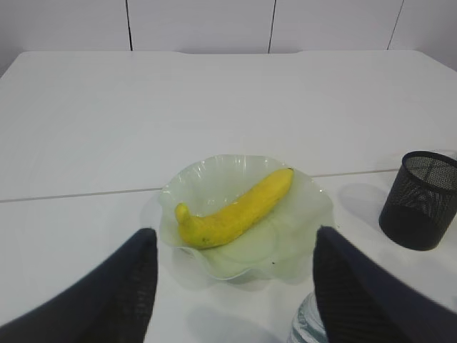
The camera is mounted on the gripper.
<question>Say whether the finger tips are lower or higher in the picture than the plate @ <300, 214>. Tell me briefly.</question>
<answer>The finger tips are lower in the picture.</answer>
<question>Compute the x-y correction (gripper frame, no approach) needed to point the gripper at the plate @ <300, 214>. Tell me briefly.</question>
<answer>You'd move 3.6 in right and 6.4 in down.</answer>
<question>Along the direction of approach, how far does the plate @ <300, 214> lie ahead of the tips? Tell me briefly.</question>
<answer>The plate @ <300, 214> is 12.4 in ahead.</answer>
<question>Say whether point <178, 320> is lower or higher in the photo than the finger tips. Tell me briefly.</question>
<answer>Point <178, 320> is lower in the photo.</answer>
